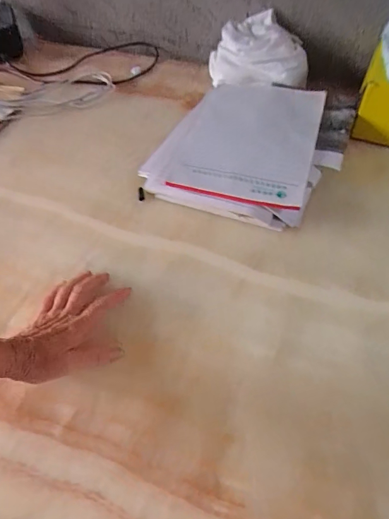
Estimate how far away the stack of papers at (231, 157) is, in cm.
57.2
